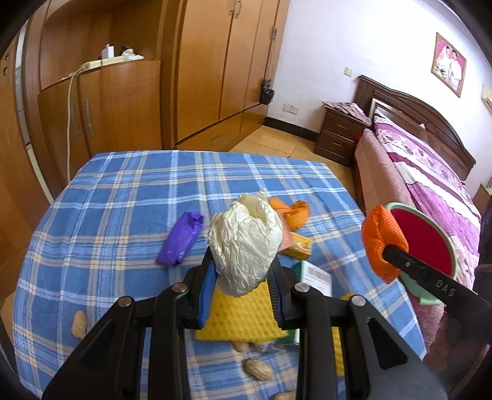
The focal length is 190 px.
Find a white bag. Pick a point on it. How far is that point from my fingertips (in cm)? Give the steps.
Where the fingertips would meet: at (243, 253), depth: about 13.1 cm
White bag: at (245, 235), depth: about 9.7 cm
Ahead = object depth - fingertip depth = 9.7 - 13.1 = -3.4 cm
Right of the fingertips: about 0.1 cm
Down from the fingertips: about -1.8 cm
Total distance = sqrt(ahead^2 + right^2 + down^2) = sqrt((-3.4)^2 + 0.1^2 + (-1.8)^2) = 3.8 cm
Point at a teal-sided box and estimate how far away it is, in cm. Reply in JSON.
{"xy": [310, 274], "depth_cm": 17.4}
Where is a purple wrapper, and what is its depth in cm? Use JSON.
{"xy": [188, 227], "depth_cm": 21.2}
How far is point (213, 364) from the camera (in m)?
0.124
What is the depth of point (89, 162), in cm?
30.6
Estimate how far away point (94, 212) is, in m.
0.221
